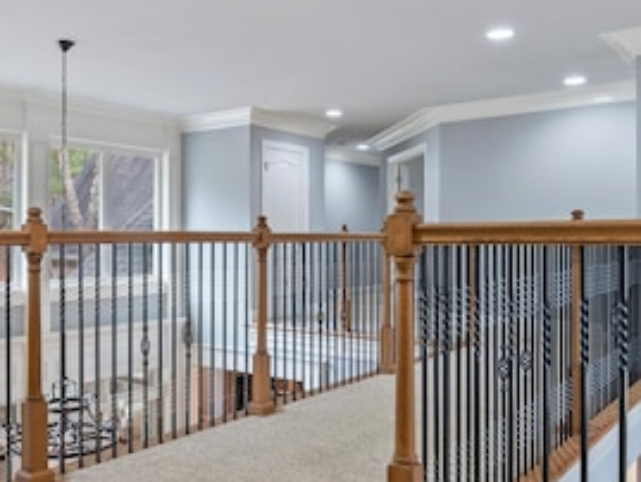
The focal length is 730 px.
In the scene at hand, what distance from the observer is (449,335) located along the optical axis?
2.41m

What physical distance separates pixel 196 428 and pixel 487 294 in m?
1.72

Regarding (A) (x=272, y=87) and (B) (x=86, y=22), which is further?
(A) (x=272, y=87)

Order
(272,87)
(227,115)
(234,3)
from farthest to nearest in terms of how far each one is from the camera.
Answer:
(227,115) > (272,87) > (234,3)

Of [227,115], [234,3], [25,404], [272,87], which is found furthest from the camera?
[227,115]

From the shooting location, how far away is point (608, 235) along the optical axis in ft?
6.10

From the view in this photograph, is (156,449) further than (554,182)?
No

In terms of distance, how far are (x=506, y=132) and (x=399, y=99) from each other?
1128 millimetres

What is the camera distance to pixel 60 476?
2.89m

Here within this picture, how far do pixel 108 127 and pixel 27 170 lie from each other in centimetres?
109

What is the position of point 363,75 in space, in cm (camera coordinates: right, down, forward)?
(34, -140, 624)

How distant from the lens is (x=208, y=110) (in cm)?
776

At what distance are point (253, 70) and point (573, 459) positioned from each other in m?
3.83

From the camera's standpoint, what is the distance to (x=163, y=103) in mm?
7309

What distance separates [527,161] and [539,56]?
178 centimetres

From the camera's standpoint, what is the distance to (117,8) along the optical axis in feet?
14.2

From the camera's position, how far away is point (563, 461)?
3.44 metres

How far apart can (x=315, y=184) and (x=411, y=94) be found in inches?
83.6

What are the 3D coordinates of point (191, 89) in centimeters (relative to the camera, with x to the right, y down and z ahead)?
(-121, -140, 664)

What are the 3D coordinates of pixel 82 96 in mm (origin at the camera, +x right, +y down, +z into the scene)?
(-2340, -1408, 6919)

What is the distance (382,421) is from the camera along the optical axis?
3996 millimetres

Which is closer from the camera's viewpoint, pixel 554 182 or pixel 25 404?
pixel 25 404

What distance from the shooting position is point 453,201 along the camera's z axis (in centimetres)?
776
